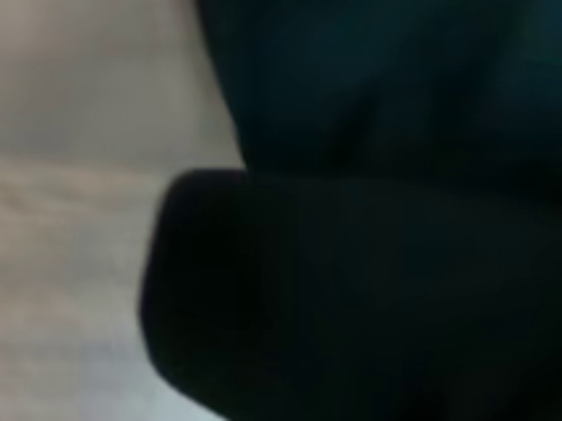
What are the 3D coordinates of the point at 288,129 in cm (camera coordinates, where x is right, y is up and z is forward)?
(0.4, 2.9, 31.1)

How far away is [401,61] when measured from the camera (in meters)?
0.30

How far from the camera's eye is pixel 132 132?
1.049ft

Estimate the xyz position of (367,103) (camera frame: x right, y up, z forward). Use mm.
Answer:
(32, 39, 306)

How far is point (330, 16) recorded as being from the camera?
0.981ft

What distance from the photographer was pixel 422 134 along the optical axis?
1.008 ft

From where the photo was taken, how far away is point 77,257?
33.6 centimetres

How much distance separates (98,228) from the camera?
332 millimetres

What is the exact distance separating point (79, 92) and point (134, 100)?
0.064 ft

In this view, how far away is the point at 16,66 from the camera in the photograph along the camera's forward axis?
316 millimetres

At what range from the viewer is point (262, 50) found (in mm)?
304

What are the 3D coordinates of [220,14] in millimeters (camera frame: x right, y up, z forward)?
(-20, 69, 302)

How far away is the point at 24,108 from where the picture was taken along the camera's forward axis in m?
0.32
